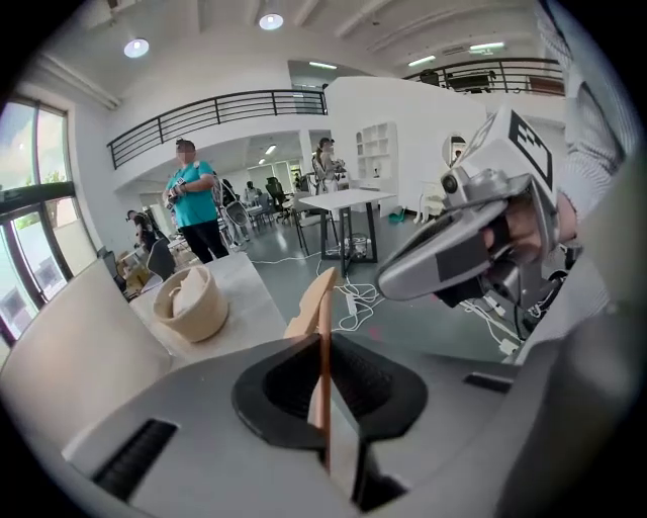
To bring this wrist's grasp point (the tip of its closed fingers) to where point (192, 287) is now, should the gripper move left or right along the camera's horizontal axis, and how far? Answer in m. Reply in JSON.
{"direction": "left", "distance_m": 0.304}

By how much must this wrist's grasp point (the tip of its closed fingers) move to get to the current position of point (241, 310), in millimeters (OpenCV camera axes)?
(-201, 72, 223)

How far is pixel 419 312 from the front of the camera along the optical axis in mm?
1089

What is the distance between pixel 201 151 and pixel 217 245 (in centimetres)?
370.4

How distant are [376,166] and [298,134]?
267.6 centimetres

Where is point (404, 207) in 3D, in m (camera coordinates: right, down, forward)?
(1.904, -1.150, 3.150)

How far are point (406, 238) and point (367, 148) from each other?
2439mm

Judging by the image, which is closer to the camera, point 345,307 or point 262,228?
point 345,307

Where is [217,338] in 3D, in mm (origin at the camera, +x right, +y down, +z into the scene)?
(-220, 170, 266)

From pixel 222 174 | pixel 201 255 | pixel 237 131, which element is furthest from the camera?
pixel 222 174

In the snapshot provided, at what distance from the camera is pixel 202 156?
3.435 metres

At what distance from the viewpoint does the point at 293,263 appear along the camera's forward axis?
2010 mm

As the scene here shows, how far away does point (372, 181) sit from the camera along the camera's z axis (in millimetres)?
3087

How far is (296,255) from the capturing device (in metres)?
2.199

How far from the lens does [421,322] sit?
1.008m

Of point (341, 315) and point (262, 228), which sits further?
point (262, 228)

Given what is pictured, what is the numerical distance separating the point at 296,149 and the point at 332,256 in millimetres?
5286

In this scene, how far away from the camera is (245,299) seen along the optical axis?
14.31 inches

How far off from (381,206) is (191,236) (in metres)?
3.304

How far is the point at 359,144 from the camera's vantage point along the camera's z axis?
3.117 m

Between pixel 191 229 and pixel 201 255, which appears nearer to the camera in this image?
pixel 191 229

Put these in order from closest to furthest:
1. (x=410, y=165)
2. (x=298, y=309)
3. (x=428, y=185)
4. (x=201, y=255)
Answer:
(x=298, y=309), (x=201, y=255), (x=428, y=185), (x=410, y=165)

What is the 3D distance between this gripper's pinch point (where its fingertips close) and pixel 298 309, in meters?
1.282

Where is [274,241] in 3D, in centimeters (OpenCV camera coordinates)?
(-89.9, -32.2, 283.6)

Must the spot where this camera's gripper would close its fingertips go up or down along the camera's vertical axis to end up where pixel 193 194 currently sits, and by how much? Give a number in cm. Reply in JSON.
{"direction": "up", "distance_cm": 66.9}

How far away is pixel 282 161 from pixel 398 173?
4.366 meters

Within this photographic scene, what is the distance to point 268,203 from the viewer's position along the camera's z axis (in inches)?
143.92
